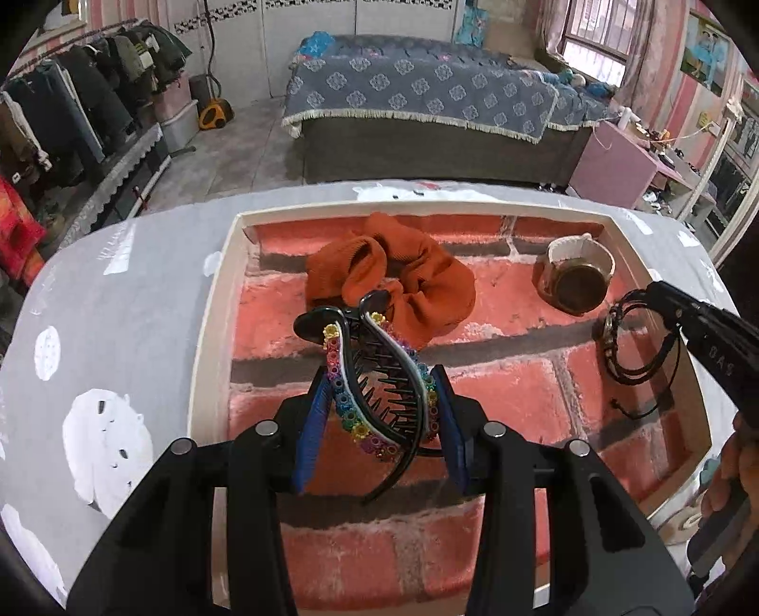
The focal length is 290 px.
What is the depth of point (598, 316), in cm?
18.5
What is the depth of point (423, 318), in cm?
15.4
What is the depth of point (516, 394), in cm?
15.2
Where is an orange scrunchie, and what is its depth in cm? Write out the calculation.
Pixel: (433, 289)
Edge pixels: (318, 250), (473, 307)
Apparent size = √((473 − 318)² + (307 − 250)²) = 165 px
Real size ≈ 8.9 cm
Depth = focal length × real size / apparent size = 290 × 8.9 / 165 = 15.6 cm
